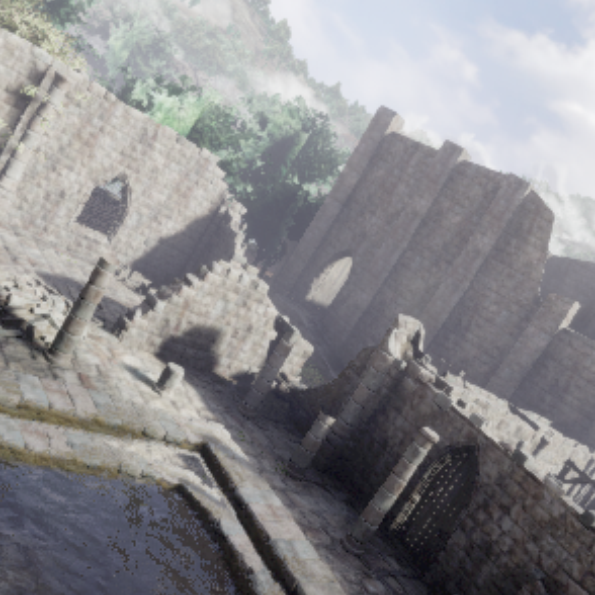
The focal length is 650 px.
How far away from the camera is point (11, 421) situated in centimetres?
1534

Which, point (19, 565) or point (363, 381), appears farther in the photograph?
point (363, 381)

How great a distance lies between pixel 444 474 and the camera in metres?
19.4

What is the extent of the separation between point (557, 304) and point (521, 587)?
55.1ft

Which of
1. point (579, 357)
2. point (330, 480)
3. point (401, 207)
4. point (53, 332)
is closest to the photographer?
point (53, 332)

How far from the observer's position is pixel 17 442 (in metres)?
14.7

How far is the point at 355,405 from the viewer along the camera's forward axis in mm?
21821

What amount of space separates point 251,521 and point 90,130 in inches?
770

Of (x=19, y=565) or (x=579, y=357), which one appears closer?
(x=19, y=565)

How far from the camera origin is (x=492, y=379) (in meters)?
30.7

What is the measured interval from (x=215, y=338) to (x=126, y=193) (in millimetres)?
10033

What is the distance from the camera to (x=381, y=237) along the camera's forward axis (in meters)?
36.1

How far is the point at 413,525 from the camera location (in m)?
19.6

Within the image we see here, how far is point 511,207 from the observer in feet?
105

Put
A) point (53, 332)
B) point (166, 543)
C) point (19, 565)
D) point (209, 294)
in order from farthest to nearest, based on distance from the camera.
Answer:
point (209, 294) > point (53, 332) > point (166, 543) > point (19, 565)

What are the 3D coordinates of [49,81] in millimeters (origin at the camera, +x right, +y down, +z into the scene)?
(-9604, -8416, 26877)

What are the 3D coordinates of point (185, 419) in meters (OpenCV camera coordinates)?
(-3.16, 3.57, 18.90)

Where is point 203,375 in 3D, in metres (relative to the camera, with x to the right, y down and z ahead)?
(-3.38, 2.93, 24.27)

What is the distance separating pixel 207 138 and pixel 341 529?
2194 centimetres

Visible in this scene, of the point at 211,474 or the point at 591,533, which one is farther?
the point at 211,474

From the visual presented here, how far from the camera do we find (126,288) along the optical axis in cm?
2949

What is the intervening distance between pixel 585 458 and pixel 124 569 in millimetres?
21253

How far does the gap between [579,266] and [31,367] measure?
1281 inches
